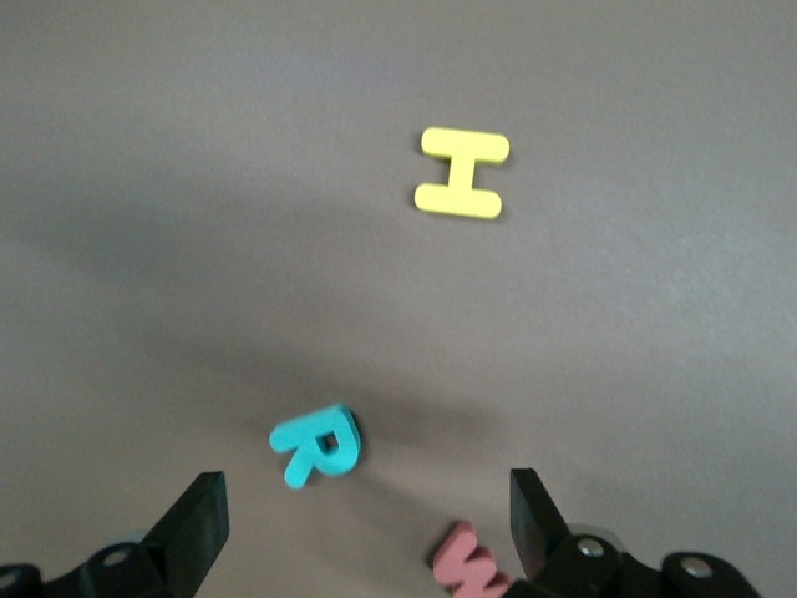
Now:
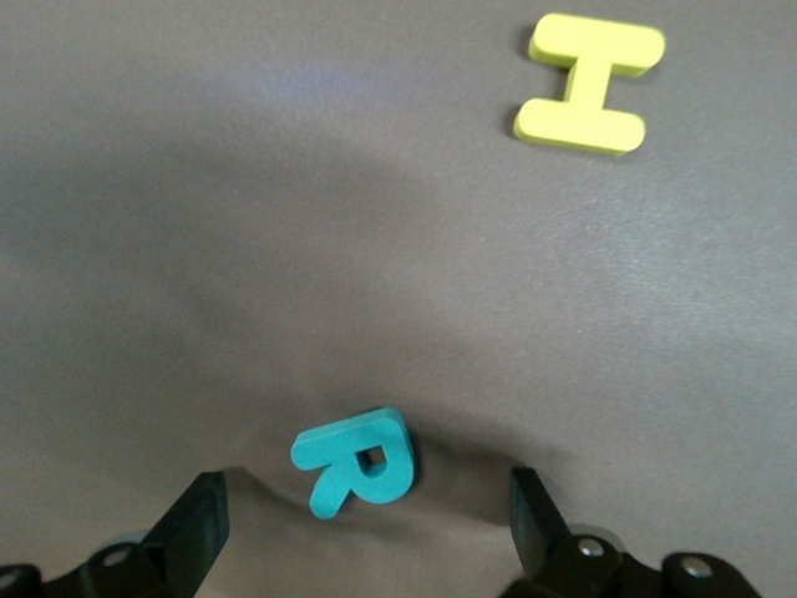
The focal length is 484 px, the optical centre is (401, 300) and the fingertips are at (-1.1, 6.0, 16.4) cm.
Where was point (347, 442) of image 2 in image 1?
[310, 430]
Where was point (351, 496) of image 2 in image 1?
[314, 471]
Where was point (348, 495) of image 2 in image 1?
[311, 470]
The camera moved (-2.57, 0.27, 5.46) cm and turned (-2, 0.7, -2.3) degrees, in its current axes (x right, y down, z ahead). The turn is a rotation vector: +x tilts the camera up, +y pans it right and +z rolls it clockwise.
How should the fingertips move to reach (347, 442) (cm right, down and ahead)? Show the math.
Same point in image 1: (310, 430)
Lens distortion: small
Corrected for the turn = (310, 430) rotated by (2, -0.7, 2.3) degrees = (300, 409)
Shift in x = 300 - 347 = -47 px
Pixels from centre = 300 - 401 = -101 px
Depth = (focal length * move right - pixels from centre * move ahead) / shift = (484 * (-2.57) - (-101) * 5.46) / (-47) = (-1243.88 - (-551.46)) / (-47) = -692.42 / (-47) = 14.7 cm
Right of the camera = (x - centre x) * depth / focal length = (347 - 401) * 14.7 / 484 = -1.6 cm
Down from the camera = (y - centre y) * depth / focal length = (442 - 300) * 14.7 / 484 = 4.3 cm
From the fingertips = (right, down, depth) - fingertips = (-1.6, 4.3, 14.7) - (-1.1, 6.0, 16.4) = (-0.5, -1.7, -1.7) cm
Between the fingers? no
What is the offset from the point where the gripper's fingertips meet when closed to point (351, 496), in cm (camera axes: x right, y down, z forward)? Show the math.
Same point in image 1: (314, 471)
Lens distortion: small
Corrected for the turn = (314, 471) rotated by (2, -0.7, 2.3) degrees = (303, 449)
Shift in x = 303 - 351 = -48 px
Pixels from centre = 303 - 401 = -98 px
Depth = (focal length * move right - pixels from centre * move ahead) / shift = (484 * (-2.57) - (-98) * 5.46) / (-48) = (-1243.88 - (-535.08)) / (-48) = -708.8 / (-48) = 14.8 cm
Right of the camera = (x - centre x) * depth / focal length = (351 - 401) * 14.8 / 484 = -1.5 cm
Down from the camera = (y - centre y) * depth / focal length = (496 - 300) * 14.8 / 484 = 6.0 cm
From the fingertips = (right, down, depth) - fingertips = (-1.5, 6.0, 14.8) - (-1.1, 6.0, 16.4) = (-0.4, 0.0, -1.6) cm
Between the fingers? yes
